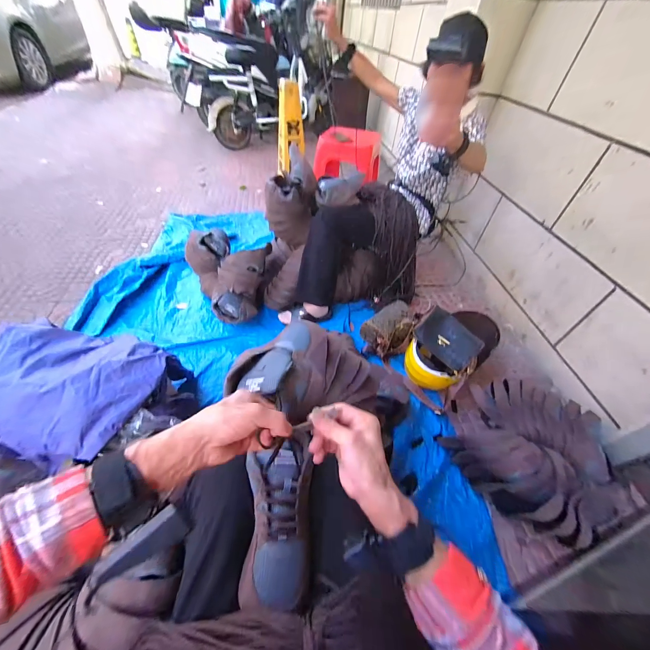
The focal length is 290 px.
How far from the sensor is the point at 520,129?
123.8 centimetres

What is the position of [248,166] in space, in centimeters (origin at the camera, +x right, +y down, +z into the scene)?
(-67.1, -138.1, 253.6)

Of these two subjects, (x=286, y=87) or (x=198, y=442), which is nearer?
(x=198, y=442)

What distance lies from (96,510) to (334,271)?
112.9cm

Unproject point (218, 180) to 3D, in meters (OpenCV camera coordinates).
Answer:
(-0.846, -1.156, 2.319)

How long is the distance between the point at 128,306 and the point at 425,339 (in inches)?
49.60

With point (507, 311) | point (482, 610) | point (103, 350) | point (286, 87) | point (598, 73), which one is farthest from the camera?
point (286, 87)

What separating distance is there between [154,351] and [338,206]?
82.6 centimetres

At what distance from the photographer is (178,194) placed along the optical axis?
215.1cm

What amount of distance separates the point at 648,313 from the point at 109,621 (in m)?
1.40

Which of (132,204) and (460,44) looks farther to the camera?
(132,204)

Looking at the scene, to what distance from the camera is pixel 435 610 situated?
11.05 inches

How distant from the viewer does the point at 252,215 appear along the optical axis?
1929mm

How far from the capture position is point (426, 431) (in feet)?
3.21

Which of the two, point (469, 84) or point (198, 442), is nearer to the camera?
point (198, 442)

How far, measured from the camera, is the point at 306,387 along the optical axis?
19.46 inches

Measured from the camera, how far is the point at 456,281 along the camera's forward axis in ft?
5.13

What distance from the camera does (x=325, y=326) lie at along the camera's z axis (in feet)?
4.12

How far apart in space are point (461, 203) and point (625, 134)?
76.3 cm

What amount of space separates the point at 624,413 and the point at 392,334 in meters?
0.75

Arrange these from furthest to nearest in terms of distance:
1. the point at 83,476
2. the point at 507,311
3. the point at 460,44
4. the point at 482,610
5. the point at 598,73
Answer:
1. the point at 507,311
2. the point at 598,73
3. the point at 460,44
4. the point at 482,610
5. the point at 83,476

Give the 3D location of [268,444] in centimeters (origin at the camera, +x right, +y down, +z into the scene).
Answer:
(-6.4, 13.4, 32.6)

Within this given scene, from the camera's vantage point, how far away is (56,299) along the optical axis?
1303 mm
